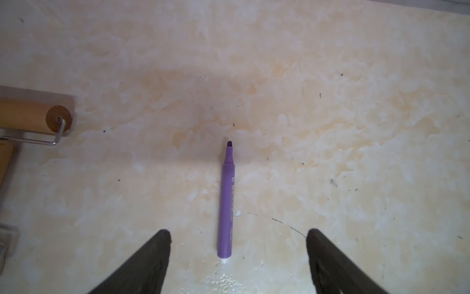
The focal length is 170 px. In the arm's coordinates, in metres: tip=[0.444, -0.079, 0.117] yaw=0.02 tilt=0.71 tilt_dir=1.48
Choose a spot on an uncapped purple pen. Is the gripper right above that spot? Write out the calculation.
Uncapped purple pen: pixel (225, 203)
Where the gripper would land: (229, 214)
Error right in the picture ≈ -0.005 m
Error up in the picture ≈ 0.011 m
Picture right, in the arm's axes = (cos(yaw), sin(yaw)) = (cos(0.02), sin(0.02)) = (1.000, 0.020)
Picture up, in the arm's axes = (-sin(yaw), cos(yaw)) = (-0.020, 1.000)
Move = error right × picture right + error up × picture up = -0.005 × (1.000, 0.020) + 0.011 × (-0.020, 1.000) = (-0.005, 0.011) m
Goal = tip + move = (0.444, -0.079) + (-0.005, 0.011) = (0.439, -0.068) m
Length of the move = √((-0.005)² + 0.011²) = 0.012 m
Lined up (within 0.02 m)? 0.012 < 0.02, so yes
